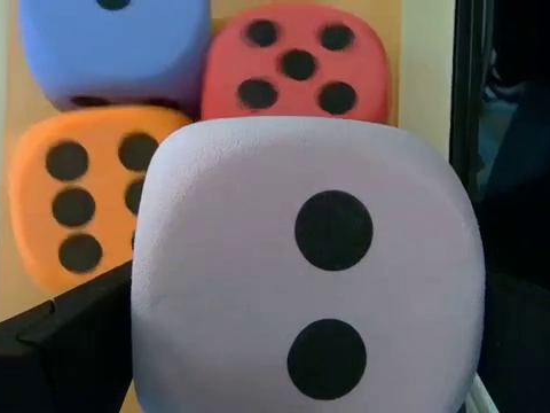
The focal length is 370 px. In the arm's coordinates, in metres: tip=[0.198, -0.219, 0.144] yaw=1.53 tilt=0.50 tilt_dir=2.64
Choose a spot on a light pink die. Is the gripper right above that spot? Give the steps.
Light pink die: pixel (307, 264)
Going straight down, the gripper lands at: (297, 274)
Gap right in the picture ≈ -0.007 m (as if seen from straight overhead; perspective puts the point's pixel right of the landing spot)
Gap up in the picture ≈ 0.004 m
Picture right, in the arm's axes = (cos(yaw), sin(yaw)) = (cos(1.53), sin(1.53)) = (0.041, 0.999)
Picture up, in the arm's axes = (-sin(yaw), cos(yaw)) = (-0.999, 0.041)
Move = gap right × picture right + gap up × picture up = -0.007 × (0.041, 0.999) + 0.004 × (-0.999, 0.041) = (-0.004, -0.007) m
New position = tip + move = (0.198, -0.219) + (-0.004, -0.007) = (0.194, -0.226) m
Distance to move = √((-0.004)² + (-0.007)²) = 0.008 m
Lined up (within 0.02 m)? 0.008 < 0.02, so yes
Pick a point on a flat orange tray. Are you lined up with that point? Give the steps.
Flat orange tray: pixel (419, 69)
Going straight down, the gripper lands at: (297, 274)
Gap right in the picture ≈ 0.138 m
Gap up in the picture ≈ 0.136 m
Picture right, in the arm's axes = (cos(yaw), sin(yaw)) = (cos(1.53), sin(1.53)) = (0.041, 0.999)
Picture up, in the arm's axes = (-sin(yaw), cos(yaw)) = (-0.999, 0.041)
Move = gap right × picture right + gap up × picture up = 0.138 × (0.041, 0.999) + 0.136 × (-0.999, 0.041) = (-0.130, 0.143) m
New position = tip + move = (0.198, -0.219) + (-0.130, 0.143) = (0.068, -0.076) m
Distance to move = √((-0.130)² + 0.143²) = 0.193 m
Lined up (within 0.02 m)? 0.193 ≥ 0.02, so no
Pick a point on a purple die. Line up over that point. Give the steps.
Purple die: pixel (111, 46)
Going straight down, the gripper lands at: (297, 274)
Gap right in the picture ≈ -0.065 m
Gap up in the picture ≈ 0.095 m
Picture right, in the arm's axes = (cos(yaw), sin(yaw)) = (cos(1.53), sin(1.53)) = (0.041, 0.999)
Picture up, in the arm's axes = (-sin(yaw), cos(yaw)) = (-0.999, 0.041)
Move = gap right × picture right + gap up × picture up = -0.065 × (0.041, 0.999) + 0.095 × (-0.999, 0.041) = (-0.098, -0.061) m
New position = tip + move = (0.198, -0.219) + (-0.098, -0.061) = (0.100, -0.280) m
Distance to move = √((-0.098)² + (-0.061)²) = 0.115 m
Lined up to begin with (within 0.02 m)? 0.115 ≥ 0.02, so no
